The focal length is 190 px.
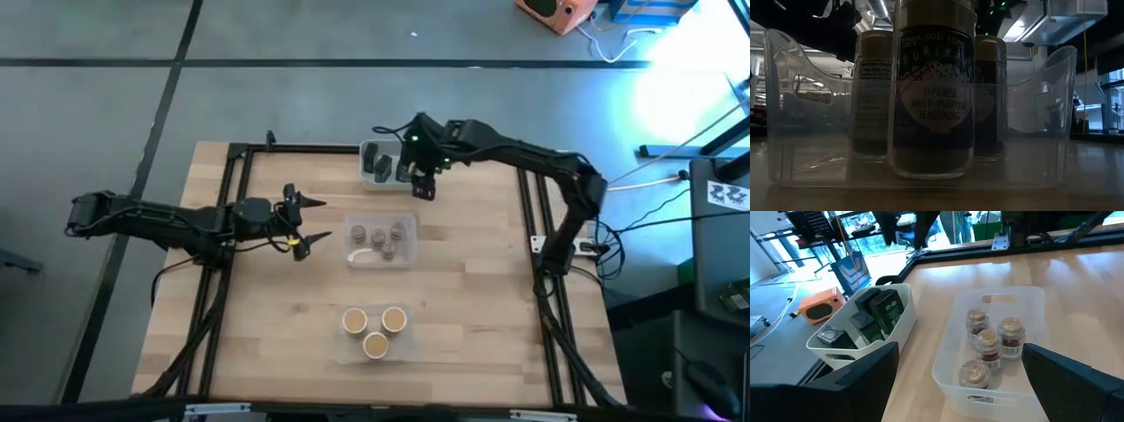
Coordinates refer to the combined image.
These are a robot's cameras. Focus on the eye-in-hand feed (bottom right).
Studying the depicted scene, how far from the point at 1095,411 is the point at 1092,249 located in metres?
0.641

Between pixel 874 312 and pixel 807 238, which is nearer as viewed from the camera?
pixel 874 312

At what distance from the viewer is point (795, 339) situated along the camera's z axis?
236.0 cm

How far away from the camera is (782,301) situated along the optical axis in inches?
136.68

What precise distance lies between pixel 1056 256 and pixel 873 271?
3055 millimetres

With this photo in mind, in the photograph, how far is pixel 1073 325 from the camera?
331 millimetres

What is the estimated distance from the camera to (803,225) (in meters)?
2.190

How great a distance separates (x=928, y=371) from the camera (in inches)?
12.80

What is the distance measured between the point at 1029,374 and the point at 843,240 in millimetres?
2642

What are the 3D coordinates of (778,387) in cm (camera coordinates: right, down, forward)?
(-3.2, 1.4, 3.7)

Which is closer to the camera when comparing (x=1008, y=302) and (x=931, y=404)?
(x=931, y=404)

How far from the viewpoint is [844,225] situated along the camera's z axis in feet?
7.317

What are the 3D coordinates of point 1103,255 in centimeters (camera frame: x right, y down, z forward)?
(42.8, -16.3, 48.6)

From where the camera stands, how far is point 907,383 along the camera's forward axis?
0.316 meters

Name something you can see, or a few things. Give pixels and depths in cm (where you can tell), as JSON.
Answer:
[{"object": "clear bin", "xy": [1024, 299]}, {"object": "small brown jars", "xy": [989, 342], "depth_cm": 26.1}]

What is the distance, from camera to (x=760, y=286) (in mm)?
4393

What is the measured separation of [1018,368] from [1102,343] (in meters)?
0.138
